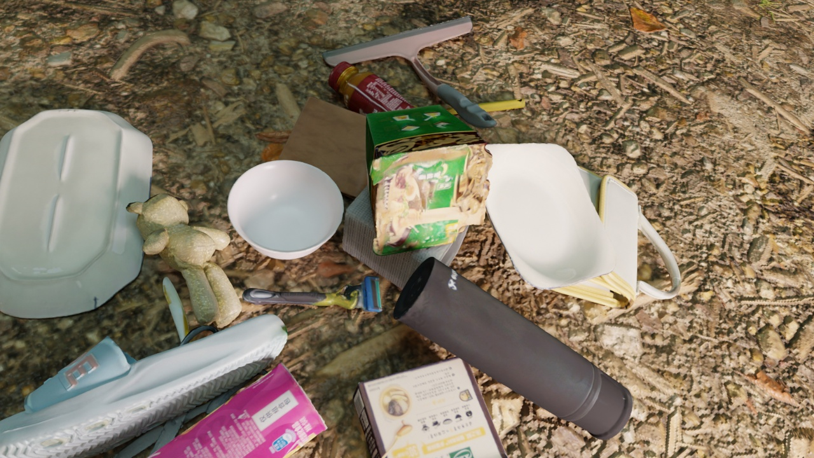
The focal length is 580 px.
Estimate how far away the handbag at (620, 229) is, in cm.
70.8
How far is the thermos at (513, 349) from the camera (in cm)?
57.3
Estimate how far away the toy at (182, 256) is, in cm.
59.0
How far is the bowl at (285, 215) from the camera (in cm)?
62.8
